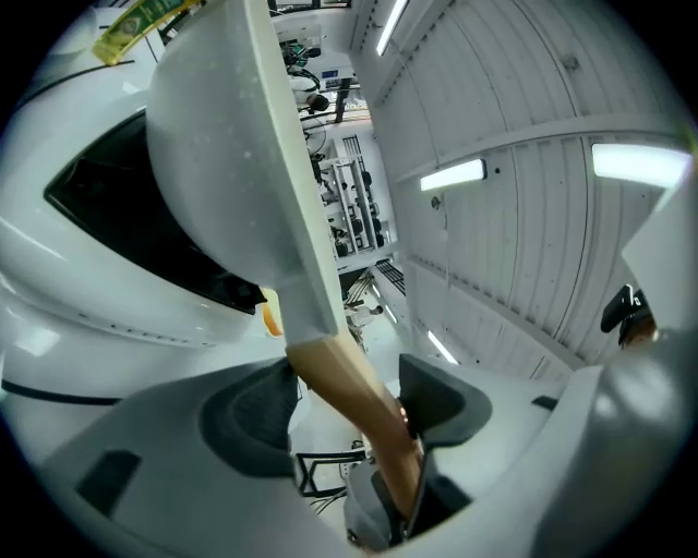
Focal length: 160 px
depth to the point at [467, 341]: 2.45 meters
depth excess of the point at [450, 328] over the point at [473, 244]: 0.96 meters
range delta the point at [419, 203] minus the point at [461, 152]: 1.55 meters
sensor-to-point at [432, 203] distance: 2.06 meters
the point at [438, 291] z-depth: 3.10 meters
